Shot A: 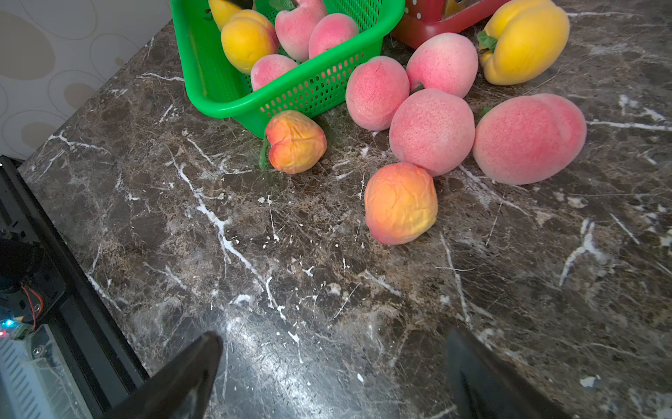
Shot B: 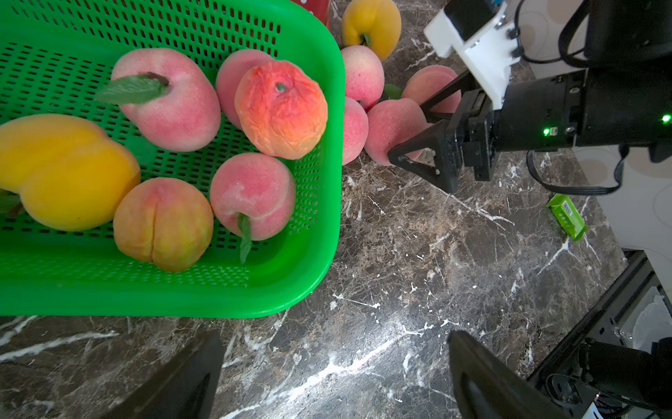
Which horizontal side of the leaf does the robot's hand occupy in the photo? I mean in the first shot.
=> Left
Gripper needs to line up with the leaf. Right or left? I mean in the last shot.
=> Left
